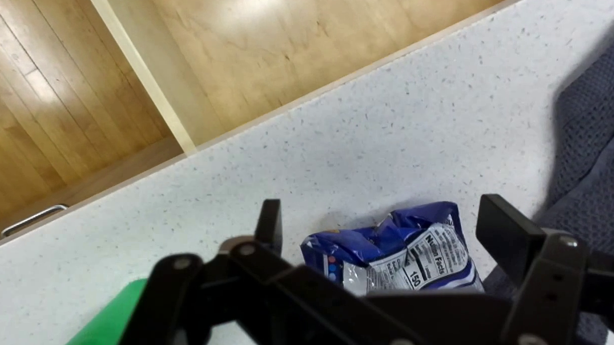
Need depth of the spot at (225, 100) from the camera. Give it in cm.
It's about 42.3 cm away.

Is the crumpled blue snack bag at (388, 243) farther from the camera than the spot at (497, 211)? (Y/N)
Y

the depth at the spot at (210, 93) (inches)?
Roughly 16.6 in.

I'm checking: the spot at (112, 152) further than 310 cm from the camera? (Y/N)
N

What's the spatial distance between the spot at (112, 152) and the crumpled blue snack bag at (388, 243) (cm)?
The distance is about 124.4 cm.

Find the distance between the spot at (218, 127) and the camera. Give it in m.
0.408 m from the camera.

